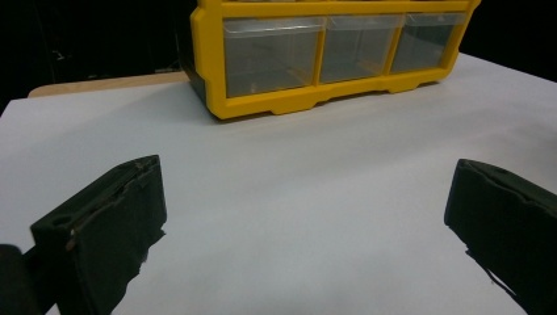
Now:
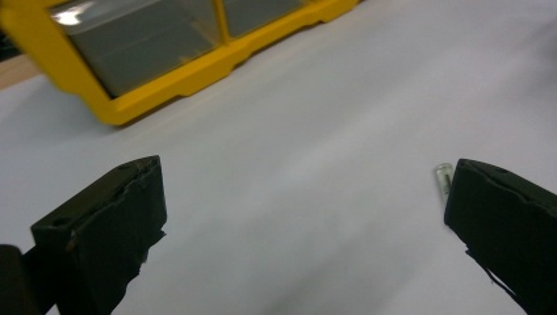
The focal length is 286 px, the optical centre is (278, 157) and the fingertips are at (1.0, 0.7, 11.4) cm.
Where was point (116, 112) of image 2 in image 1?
[225, 106]
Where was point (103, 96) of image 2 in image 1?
[223, 91]
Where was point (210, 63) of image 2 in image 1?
[301, 93]
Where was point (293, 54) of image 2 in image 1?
[364, 107]
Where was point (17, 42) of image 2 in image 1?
[195, 31]
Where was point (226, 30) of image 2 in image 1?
[318, 75]
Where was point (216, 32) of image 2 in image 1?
[309, 75]
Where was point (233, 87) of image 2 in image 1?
[311, 118]
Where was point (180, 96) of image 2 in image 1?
[270, 113]
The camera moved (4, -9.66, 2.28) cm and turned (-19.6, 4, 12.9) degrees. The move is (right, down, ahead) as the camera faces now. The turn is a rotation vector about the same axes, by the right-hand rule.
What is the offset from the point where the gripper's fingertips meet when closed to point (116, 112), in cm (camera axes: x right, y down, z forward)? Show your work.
Match in image 1: (225, 106)
Lens distortion: small
Corrected for the turn = (225, 106) rotated by (19.6, -4, -12.9) degrees = (172, 11)
Shift in y = 11 - 112 = -101 px
Pixels from centre = 11 - 157 = -146 px
Depth = (focal length * move down - pixels from centre * move ahead) / shift = (286 * (-9.66) - (-146) * 2.28) / (-101) = (-2762.76 - (-332.88)) / (-101) = -2429.88 / (-101) = 24.1 cm
Right of the camera: about -13.8 cm
Down from the camera: about -3.9 cm
Offset = (right, down, depth) - fingertips = (-13.8, -3.9, 24.1) - (1.0, 0.7, 11.4) = (-14.8, -4.6, 12.7) cm
Would the fingertips close on that exact spot? no
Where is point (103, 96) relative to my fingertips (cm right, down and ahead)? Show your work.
Match in image 1: (223, 91)
Lens distortion: small
Corrected for the turn = (223, 91) rotated by (19.6, -4, -12.9) degrees = (164, -7)
Shift in y = -7 - 96 = -103 px
Pixels from centre = -7 - 157 = -164 px
Depth = (focal length * move down - pixels from centre * move ahead) / shift = (286 * (-9.66) - (-164) * 2.28) / (-103) = (-2762.76 - (-373.92)) / (-103) = -2388.84 / (-103) = 23.2 cm
Right of the camera: about -14.4 cm
Down from the camera: about -5.0 cm
Offset = (right, down, depth) - fingertips = (-14.4, -5.0, 23.2) - (1.0, 0.7, 11.4) = (-15.4, -5.7, 11.8) cm
Would the fingertips close on that exact spot? no
